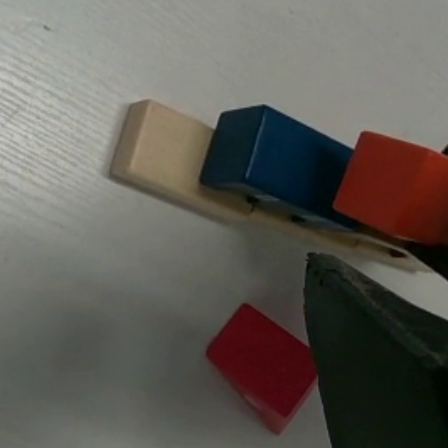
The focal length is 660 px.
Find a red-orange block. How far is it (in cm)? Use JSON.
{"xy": [425, 196], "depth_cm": 21.1}
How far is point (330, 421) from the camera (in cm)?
12.8
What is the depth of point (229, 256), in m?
0.283
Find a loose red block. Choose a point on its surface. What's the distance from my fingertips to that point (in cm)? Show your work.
Where the fingertips would meet: pixel (118, 267), depth ≈ 14.9 cm
Loose red block: pixel (260, 364), depth ≈ 27.1 cm
Forward = object depth − fingertip depth = 27.1 − 14.9 = 12.2 cm
Right of the fingertips ≈ 5.4 cm
Down from the fingertips ≈ 5.4 cm
Total distance = √(forward² + right² + down²) = √(12.2² + 5.4² + 5.4²) = 14.4 cm
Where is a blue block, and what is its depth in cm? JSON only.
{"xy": [277, 162], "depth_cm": 23.8}
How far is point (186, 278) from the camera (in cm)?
27.3
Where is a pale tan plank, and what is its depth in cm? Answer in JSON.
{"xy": [164, 140], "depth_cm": 25.1}
